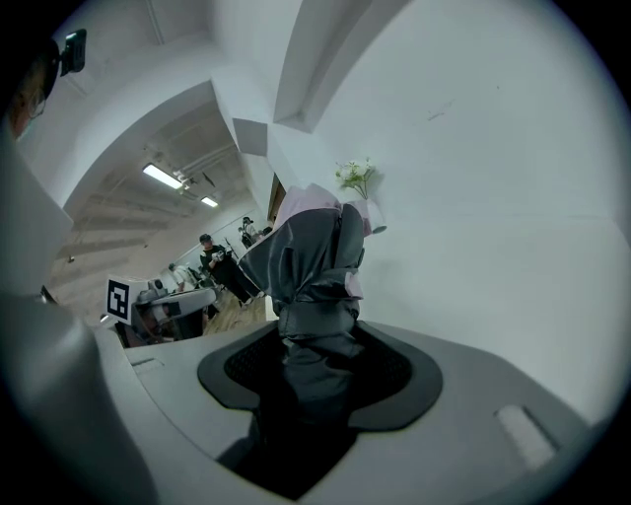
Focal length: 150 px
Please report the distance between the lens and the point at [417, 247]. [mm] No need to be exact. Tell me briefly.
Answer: Roughly 352 mm.
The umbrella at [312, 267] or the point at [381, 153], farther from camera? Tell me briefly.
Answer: The point at [381, 153], by depth.
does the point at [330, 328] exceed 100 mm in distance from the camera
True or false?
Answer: False
